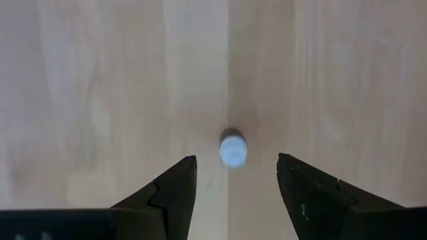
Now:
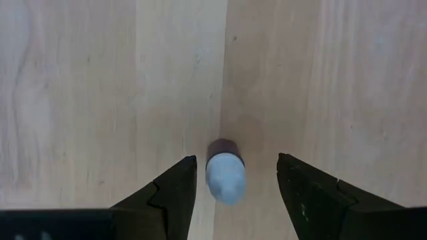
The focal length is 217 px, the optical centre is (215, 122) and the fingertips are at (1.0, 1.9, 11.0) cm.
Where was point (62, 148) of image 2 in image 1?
[117, 142]
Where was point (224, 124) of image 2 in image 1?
[231, 117]
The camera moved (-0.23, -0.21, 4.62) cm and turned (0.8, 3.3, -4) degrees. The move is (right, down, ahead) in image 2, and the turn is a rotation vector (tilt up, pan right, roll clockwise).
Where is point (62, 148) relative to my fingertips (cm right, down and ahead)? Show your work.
In image 1: (117, 142)
Lens distortion: small
Without the rotation = (117, 142) rotated by (-0.8, -3.3, 4) degrees = (100, 138)
Disparity in x = 100 - 62 = 38 px
Pixels from centre = 100 - 215 = -115 px
Depth = (focal length * move right - pixels from centre * move ahead) / disparity = (217 * (-0.23) - (-115) * 4.62) / 38 = (-49.91 - (-531.3)) / 38 = 481.39 / 38 = 12.7 cm
Right of the camera ≈ -9.1 cm
Down from the camera ≈ 1.6 cm
Offset = (right, down, depth) - fingertips = (-9.1, 1.6, 12.7) - (1.0, 1.9, 11.0) = (-10.1, -0.3, 1.7) cm
Between the fingers? no
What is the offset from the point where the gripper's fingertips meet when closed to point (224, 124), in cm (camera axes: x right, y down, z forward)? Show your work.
In image 1: (231, 117)
Lens distortion: small
Without the rotation = (231, 117) rotated by (-0.8, -3.3, 4) degrees = (219, 121)
Disparity in x = 219 - 224 = -5 px, too small to triangulate
Depth ≈ 11.7 cm
Right of the camera = (x - centre x) * depth / focal length = (224 - 215) * 11.7 / 217 = 0.5 cm
Down from the camera = (y - centre y) * depth / focal length = (124 - 122) * 11.7 / 217 = 0.1 cm
Offset = (right, down, depth) - fingertips = (0.5, 0.1, 11.7) - (1.0, 1.9, 11.0) = (-0.5, -1.8, 0.7) cm
Between the fingers? maybe
